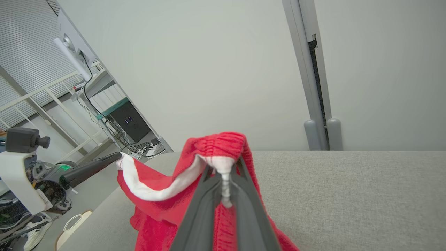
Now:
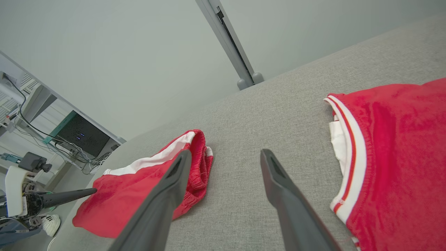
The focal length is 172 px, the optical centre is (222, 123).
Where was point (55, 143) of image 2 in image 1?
[106, 120]
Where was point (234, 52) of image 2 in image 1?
[314, 88]
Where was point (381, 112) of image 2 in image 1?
out of view
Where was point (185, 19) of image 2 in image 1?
[266, 39]
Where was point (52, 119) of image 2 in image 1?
[111, 97]
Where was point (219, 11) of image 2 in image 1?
[314, 40]
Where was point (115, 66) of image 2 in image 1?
[176, 71]
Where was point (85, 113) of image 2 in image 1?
[134, 104]
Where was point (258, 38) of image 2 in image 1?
[353, 80]
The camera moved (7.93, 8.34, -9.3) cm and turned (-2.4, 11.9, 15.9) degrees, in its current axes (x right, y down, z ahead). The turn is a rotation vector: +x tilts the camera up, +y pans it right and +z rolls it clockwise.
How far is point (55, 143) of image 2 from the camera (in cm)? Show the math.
Match in image 1: (106, 120)
Lens distortion: too large to triangulate
Estimated depth ≈ 140.0 cm
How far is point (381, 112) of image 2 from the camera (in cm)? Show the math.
Match in image 1: out of view, so can't triangulate
Estimated depth ≈ 17.2 cm
